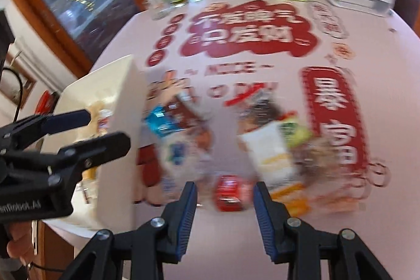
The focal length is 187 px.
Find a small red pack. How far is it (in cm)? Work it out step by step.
Position in the image: (232, 193)
Edges: (230, 212), (234, 175)
Span in the image = sqrt((234 - 230)**2 + (212 - 175)**2) = 37 px
Physical span ~ 4.5 cm
Distance from the camera = focal length * physical span / span in the image = 187 * 4.5 / 37 = 22.7 cm
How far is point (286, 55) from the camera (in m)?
0.332
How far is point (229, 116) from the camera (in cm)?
29.5
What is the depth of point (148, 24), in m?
0.540
